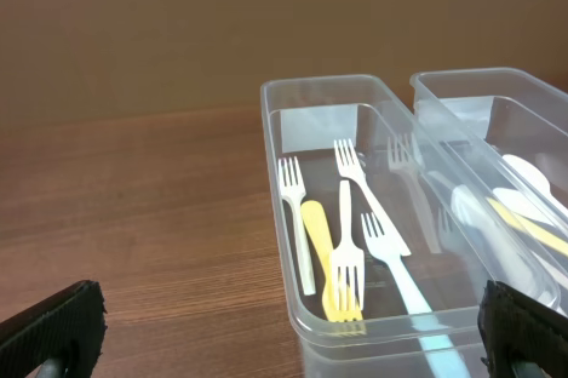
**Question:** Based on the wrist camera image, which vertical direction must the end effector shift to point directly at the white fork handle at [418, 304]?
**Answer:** down

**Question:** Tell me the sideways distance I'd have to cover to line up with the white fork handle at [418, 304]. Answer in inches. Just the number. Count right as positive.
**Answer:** 3.7

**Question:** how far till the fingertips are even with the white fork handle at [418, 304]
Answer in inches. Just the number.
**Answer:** 5.8

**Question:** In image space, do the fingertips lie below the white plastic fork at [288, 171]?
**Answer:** yes

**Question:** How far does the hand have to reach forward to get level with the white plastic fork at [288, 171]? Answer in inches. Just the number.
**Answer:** 12.6

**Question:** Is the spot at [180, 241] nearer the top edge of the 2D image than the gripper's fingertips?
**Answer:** yes

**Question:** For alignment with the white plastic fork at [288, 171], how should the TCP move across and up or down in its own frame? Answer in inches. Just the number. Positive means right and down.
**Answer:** -0.2, 5.2

